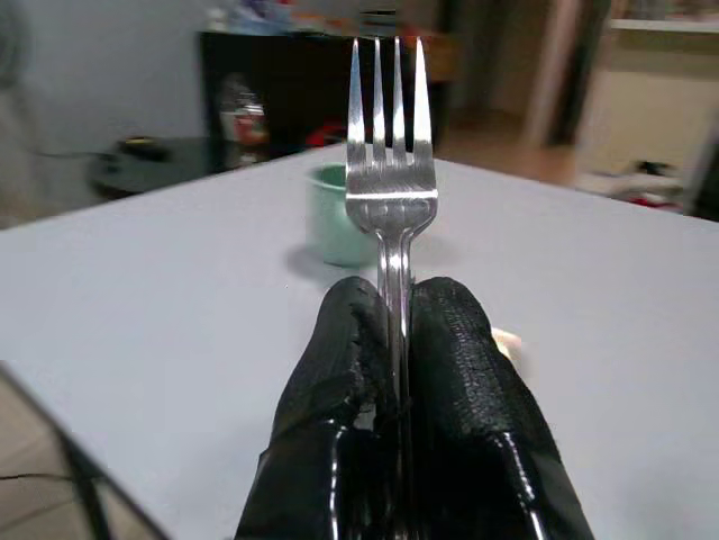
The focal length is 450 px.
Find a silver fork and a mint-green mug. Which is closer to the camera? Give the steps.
Silver fork: pixel (389, 180), depth ≈ 12.1 cm
Mint-green mug: pixel (334, 214), depth ≈ 36.9 cm
Compare the depths: 12.1 < 36.9
Closer to the camera: silver fork
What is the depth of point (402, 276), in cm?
10.6
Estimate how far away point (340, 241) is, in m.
0.376
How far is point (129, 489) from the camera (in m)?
0.202
